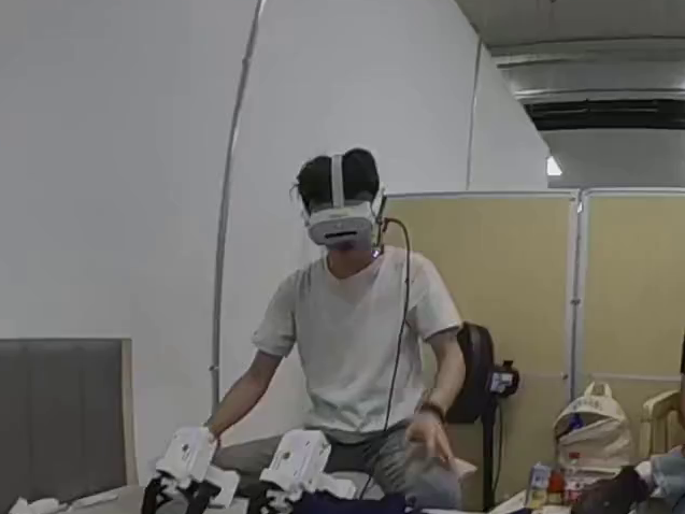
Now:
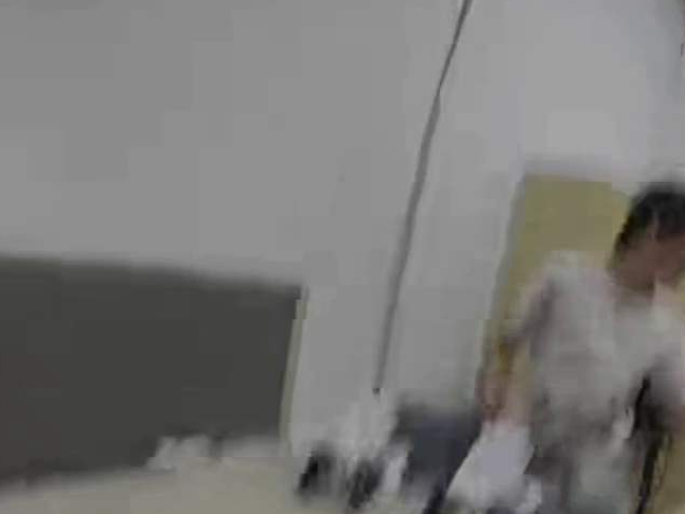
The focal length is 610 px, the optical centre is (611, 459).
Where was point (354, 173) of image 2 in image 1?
[161, 228]
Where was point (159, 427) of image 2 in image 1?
[17, 491]
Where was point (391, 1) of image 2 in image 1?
[177, 62]
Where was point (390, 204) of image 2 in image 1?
[200, 252]
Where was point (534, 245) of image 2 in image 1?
hidden
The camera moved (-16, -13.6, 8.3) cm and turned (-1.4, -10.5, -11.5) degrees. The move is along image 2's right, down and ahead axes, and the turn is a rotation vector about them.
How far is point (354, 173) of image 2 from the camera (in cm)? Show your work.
Same point in image 1: (161, 228)
Lens distortion: too large to triangulate
Estimated depth ≈ 141.3 cm
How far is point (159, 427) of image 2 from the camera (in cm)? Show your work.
Same point in image 1: (17, 491)
Lens distortion: too large to triangulate
Estimated depth ≈ 99.9 cm
